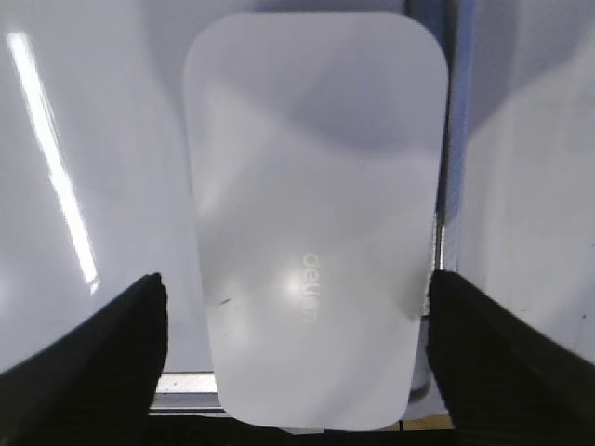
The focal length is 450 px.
### Camera distance of the white eraser seen at (316, 186)? Use millimetres.
The camera is 120 mm from the white eraser seen at (316, 186).

### Camera distance of the spot at pixel (294, 370)? Use millimetres.
The camera is 145 mm from the spot at pixel (294, 370).

### Camera distance of the spot at pixel (252, 242)? Use millimetres.
The camera is 126 mm from the spot at pixel (252, 242).

